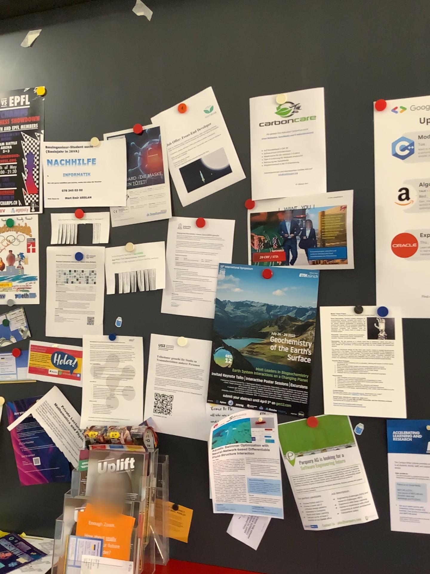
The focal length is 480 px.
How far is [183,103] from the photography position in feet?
4.76

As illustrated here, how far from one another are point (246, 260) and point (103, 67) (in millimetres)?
781

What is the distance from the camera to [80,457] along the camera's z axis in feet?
4.93

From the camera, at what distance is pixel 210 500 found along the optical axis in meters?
1.40

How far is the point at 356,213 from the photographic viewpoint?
130 cm

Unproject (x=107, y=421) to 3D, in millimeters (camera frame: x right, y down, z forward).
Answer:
(-338, 446, 1512)

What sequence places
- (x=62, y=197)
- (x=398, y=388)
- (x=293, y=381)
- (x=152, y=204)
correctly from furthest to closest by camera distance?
(x=62, y=197) → (x=152, y=204) → (x=293, y=381) → (x=398, y=388)

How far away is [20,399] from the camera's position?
5.29 ft

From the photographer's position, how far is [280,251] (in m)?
1.35

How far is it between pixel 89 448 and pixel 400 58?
1420 millimetres

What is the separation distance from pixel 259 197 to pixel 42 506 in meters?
1.22

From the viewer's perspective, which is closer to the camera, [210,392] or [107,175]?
[210,392]

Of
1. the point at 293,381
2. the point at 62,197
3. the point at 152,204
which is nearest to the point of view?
the point at 293,381

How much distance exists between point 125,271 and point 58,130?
0.53 m

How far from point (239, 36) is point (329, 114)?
14.2 inches

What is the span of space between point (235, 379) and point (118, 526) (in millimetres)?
506

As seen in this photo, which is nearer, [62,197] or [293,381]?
[293,381]

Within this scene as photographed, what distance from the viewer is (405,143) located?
127 centimetres

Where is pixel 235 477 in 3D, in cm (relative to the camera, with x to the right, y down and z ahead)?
(6, 57, 138)

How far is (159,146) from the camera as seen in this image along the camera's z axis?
1.47 metres

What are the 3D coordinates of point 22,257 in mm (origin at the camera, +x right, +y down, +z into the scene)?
(-649, -77, 1616)

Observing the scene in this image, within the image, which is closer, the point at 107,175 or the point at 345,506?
the point at 345,506

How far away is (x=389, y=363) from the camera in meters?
1.27
